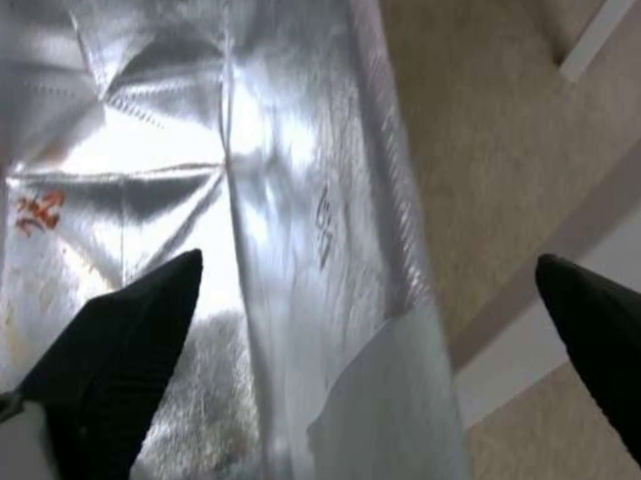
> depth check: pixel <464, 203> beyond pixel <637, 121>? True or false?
false
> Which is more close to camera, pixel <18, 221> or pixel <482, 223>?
pixel <18, 221>
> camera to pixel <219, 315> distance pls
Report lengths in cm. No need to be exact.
about 34 cm
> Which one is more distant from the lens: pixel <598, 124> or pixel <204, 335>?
pixel <598, 124>
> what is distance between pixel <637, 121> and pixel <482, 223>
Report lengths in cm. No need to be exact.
about 35 cm
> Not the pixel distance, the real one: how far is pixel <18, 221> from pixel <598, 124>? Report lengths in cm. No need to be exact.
about 69 cm
